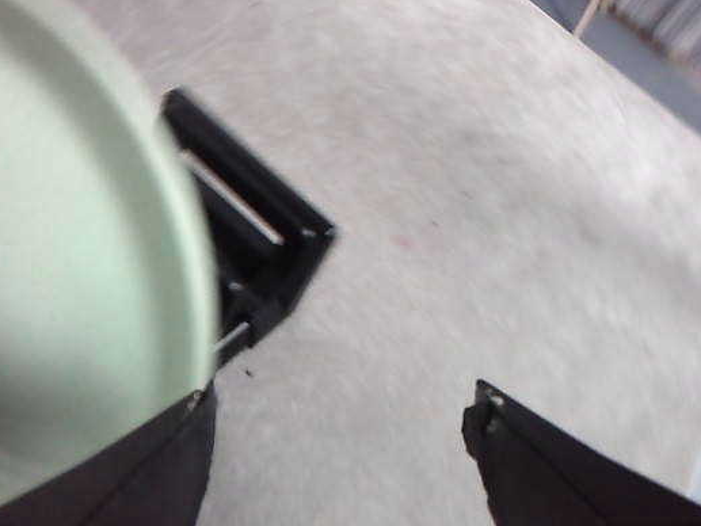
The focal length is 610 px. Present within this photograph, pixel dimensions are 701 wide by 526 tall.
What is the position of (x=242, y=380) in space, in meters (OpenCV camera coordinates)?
(-0.059, 0.063, 0.330)

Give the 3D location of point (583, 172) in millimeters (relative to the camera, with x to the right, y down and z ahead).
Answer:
(216, -84, 577)

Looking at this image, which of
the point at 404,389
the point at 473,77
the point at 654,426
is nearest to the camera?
the point at 404,389

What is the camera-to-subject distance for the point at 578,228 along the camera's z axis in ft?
1.712

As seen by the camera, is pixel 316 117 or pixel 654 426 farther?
pixel 316 117

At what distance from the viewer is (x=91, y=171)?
0.208 m

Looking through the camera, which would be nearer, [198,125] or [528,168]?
[198,125]

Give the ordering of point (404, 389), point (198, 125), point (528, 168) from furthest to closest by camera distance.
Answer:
point (528, 168), point (404, 389), point (198, 125)

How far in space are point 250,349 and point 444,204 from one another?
0.208 m

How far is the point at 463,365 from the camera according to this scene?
39.2cm

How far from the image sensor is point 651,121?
2.266ft

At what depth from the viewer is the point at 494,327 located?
42.1 cm

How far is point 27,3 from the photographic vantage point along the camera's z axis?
0.200m

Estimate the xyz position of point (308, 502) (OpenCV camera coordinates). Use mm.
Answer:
(-21, 120, 305)

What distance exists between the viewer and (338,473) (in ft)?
1.046

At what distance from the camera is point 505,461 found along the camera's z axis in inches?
4.44

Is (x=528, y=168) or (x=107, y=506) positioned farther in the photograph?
(x=528, y=168)

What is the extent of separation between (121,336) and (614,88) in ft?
2.153

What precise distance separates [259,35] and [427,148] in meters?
0.166

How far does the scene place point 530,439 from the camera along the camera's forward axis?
102 millimetres

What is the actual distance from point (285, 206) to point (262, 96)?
0.190 m

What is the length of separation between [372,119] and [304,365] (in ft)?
0.778
